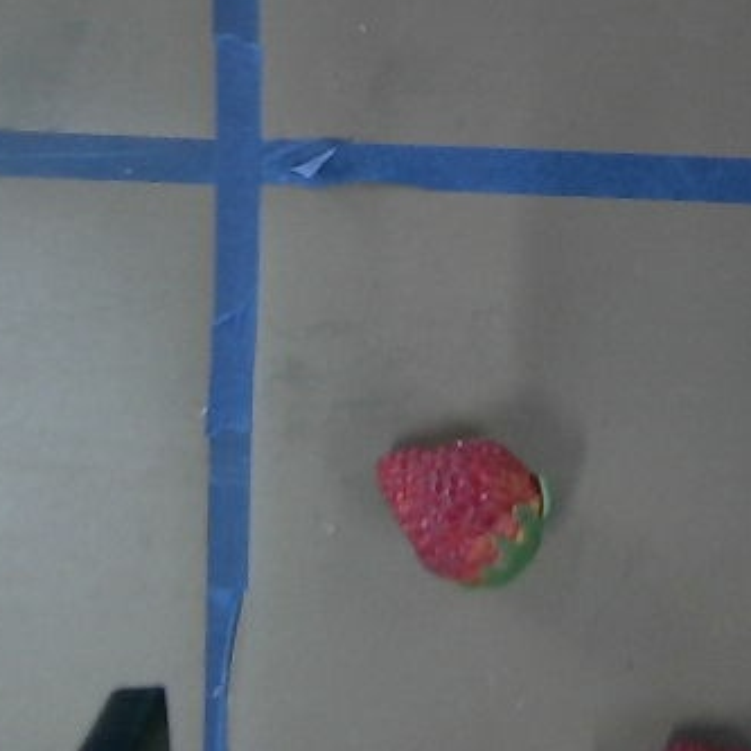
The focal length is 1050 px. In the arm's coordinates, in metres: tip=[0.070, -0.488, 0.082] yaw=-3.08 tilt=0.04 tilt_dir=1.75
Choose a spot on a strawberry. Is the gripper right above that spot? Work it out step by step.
Strawberry: at (472, 510)
Where the gripper would land: (461, 563)
Gap right in the image ≈ 0.002 m
Gap up in the image ≈ 0.011 m
Image right, in the arm's axes = (cos(yaw), sin(yaw)) = (cos(-3.08), sin(-3.08)) = (-0.998, -0.062)
Image up, in the arm's axes = (-sin(yaw), cos(yaw)) = (0.062, -0.998)
Move = gap right × image right + gap up × image up = 0.002 × (-0.998, -0.062) + 0.011 × (0.062, -0.998) = (-0.001, -0.011) m
New position = tip + move = (0.070, -0.488) + (-0.001, -0.011) = (0.069, -0.499) m
Length of the move = √((-0.001)² + (-0.011)²) = 0.011 m
Lined up (within 0.02 m)? 0.011 < 0.02, so yes
